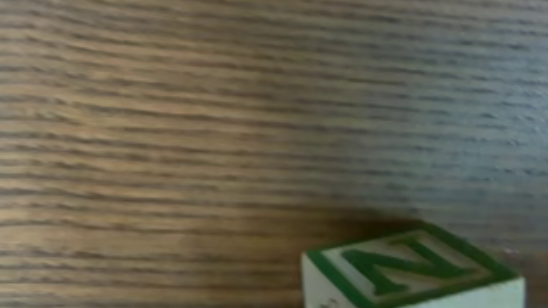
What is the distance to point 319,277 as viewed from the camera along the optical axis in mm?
111

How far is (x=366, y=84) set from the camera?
118 mm

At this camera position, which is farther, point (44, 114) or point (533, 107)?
point (533, 107)

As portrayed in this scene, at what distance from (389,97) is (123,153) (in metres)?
0.05

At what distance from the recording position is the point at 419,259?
0.11 meters

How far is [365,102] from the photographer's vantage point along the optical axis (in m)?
0.12

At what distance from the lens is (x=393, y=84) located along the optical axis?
119mm

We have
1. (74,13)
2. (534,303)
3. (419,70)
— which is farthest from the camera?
(534,303)

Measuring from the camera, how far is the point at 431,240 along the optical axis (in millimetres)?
118

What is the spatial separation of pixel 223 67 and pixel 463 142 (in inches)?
2.12

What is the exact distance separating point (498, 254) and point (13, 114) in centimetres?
10.8

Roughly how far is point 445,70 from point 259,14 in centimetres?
4.0

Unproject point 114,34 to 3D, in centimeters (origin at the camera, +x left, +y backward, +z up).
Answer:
(2.9, -10.1, 2.1)

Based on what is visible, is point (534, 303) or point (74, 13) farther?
point (534, 303)

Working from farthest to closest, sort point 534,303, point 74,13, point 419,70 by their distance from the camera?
point 534,303, point 419,70, point 74,13

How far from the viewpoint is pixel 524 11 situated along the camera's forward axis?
4.91 inches

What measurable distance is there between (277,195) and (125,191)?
0.101 ft

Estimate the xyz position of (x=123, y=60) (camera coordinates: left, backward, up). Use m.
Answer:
(0.027, -0.102, 0.017)

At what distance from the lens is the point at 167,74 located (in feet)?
0.34

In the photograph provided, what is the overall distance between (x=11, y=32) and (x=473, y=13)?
0.09 m

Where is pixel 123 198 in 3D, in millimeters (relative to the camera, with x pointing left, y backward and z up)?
(29, -107, -9)

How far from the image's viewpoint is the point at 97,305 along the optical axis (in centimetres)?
11.0
